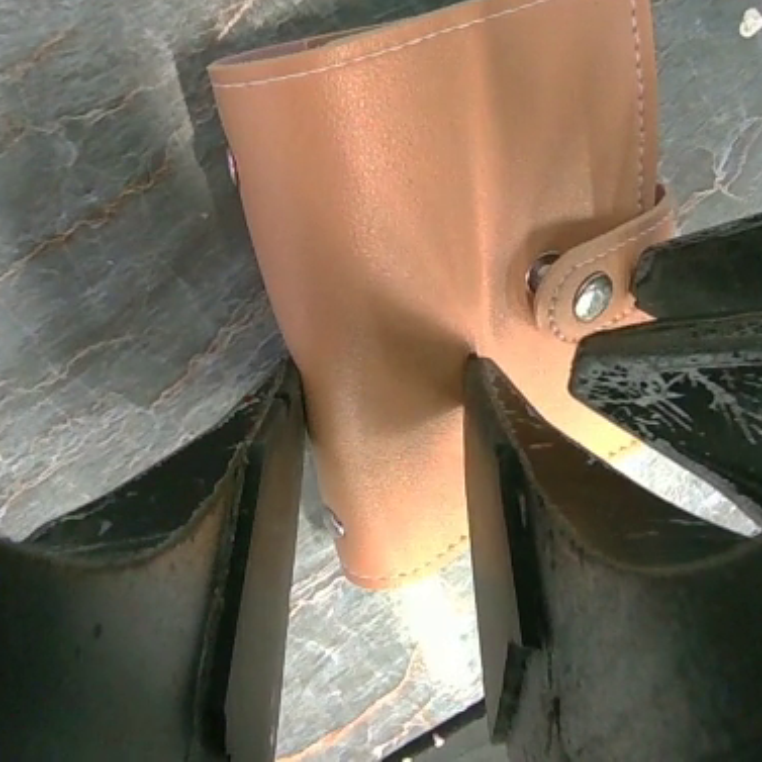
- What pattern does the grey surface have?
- It has a stone-like pattern with rusty brown veins.
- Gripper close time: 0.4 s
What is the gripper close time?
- The gripper close time is 0.4 s.
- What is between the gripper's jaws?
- Part of a tan leather-like item
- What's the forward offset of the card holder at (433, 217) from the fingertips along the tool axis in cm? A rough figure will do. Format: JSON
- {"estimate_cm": 1}
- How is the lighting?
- It is bright and uneven, with a washed-out glare near the bottom of the photo.
